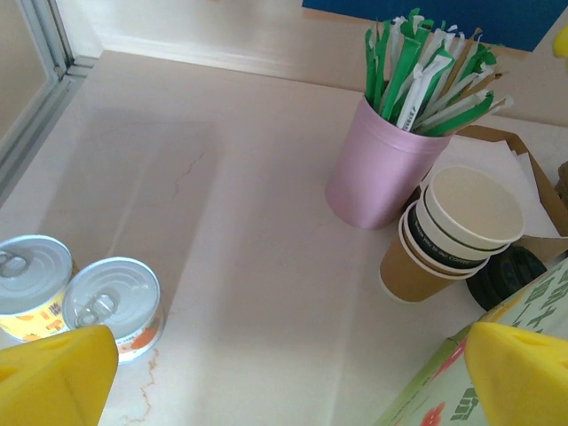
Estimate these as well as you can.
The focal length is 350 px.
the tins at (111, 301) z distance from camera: 28.6cm
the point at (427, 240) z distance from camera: 31.4cm
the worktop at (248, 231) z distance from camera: 42.5cm
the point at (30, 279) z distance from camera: 28.5cm
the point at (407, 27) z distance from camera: 33.4cm
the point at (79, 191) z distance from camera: 41.6cm
